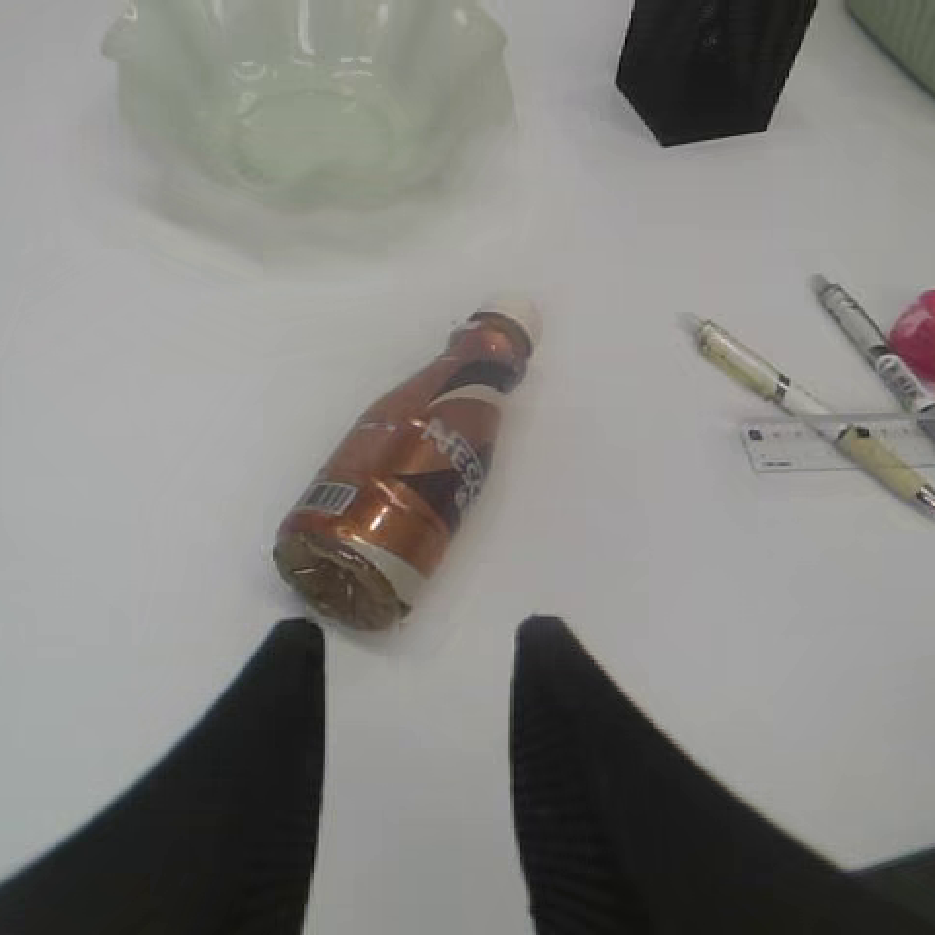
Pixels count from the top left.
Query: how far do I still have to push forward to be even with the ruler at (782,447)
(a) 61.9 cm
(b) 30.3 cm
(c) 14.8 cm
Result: b
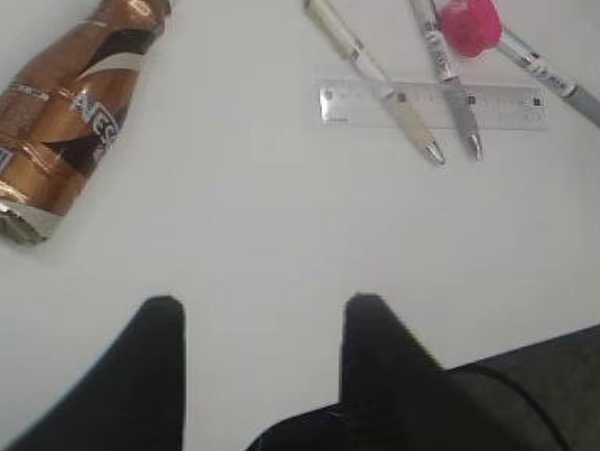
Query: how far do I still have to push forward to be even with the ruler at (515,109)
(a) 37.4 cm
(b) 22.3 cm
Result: a
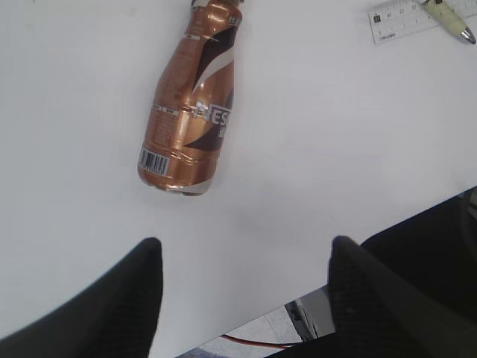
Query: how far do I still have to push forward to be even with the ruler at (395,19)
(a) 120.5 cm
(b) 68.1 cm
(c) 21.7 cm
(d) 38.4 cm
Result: c
